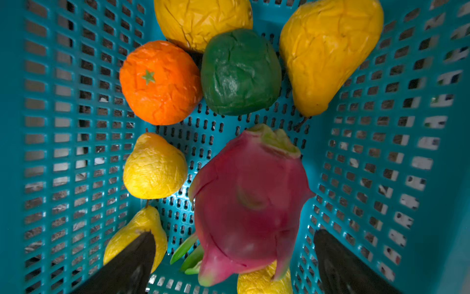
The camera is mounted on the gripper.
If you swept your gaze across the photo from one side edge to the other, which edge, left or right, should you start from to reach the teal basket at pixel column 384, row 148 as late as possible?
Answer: left
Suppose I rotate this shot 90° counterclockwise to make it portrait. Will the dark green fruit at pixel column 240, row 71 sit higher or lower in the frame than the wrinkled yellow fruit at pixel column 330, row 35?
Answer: lower
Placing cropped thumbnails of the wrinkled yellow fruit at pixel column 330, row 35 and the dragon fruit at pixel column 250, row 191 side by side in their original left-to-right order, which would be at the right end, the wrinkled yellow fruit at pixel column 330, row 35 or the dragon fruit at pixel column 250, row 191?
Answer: the wrinkled yellow fruit
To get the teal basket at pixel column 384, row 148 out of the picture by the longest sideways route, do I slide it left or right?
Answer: left
